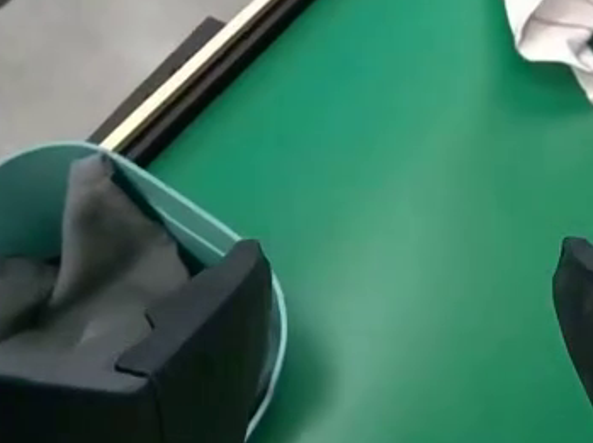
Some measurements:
- Looking at the wrist camera feed, what's the up/down separation between the spot at column 67, row 285 and the gripper's pointing line? A rough figure will do.
- down 12 cm
- Given the gripper's current pointing direction, how far ahead of the fingertips is the spot at column 67, row 285? A rough figure will do.
- ~18 cm
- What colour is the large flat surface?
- The large flat surface is green.
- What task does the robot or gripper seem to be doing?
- Probably handling cloth items and a container.
- what's the side-to-side gap from the fingers to the spot at column 67, row 285
A rough figure will do.
- left 18 cm
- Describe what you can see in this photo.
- A light teal, round-rimmed container holding dark grey fabric sits on a green surface, with black gripper fingers at the left and right edges of the view. A crumpled whitish cloth lies in the top right corner. A black and cream edge strip runs across the top left, with a grey area beyond it.
